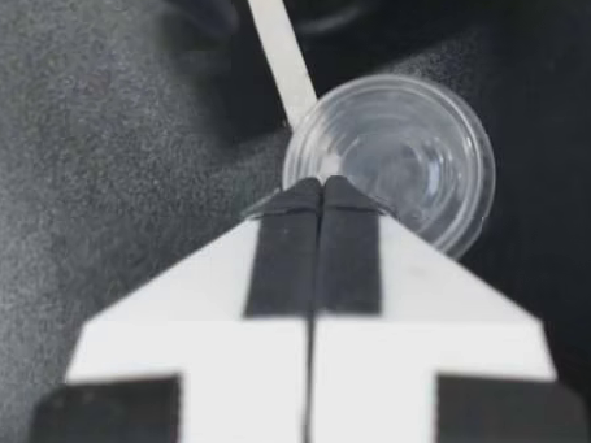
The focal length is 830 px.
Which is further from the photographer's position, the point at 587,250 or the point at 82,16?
the point at 82,16

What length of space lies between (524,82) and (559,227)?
3.7 centimetres

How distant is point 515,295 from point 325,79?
2.91 inches

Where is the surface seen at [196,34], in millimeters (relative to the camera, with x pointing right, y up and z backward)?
(-28, 53, -232)

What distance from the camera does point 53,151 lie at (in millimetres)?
243

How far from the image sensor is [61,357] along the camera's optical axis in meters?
0.231

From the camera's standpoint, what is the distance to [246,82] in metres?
0.225

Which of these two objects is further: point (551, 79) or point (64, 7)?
point (64, 7)

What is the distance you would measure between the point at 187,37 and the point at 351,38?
0.157ft

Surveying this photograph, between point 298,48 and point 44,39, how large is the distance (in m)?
0.081

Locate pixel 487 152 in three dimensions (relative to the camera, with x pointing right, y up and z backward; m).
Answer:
(0.045, 0.016, -0.193)

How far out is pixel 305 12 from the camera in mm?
222

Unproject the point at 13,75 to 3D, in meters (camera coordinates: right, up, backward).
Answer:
(-0.085, 0.044, -0.251)

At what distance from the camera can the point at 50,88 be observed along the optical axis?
0.246 metres

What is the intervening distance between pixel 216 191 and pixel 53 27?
0.076m

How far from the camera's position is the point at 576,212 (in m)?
0.192

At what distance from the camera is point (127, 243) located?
0.755 feet

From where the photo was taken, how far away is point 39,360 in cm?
23.4

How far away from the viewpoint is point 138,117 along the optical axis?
235 mm

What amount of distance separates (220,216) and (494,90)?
0.257 ft

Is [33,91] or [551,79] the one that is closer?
[551,79]
